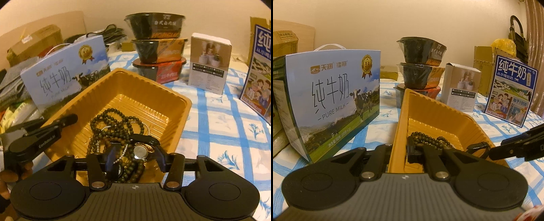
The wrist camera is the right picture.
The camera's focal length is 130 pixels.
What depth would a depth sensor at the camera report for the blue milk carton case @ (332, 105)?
201 mm
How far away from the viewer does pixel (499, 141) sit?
299 mm
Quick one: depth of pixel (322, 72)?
163 mm
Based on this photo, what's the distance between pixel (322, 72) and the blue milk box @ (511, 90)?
645 mm
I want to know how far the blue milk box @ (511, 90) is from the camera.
398 mm
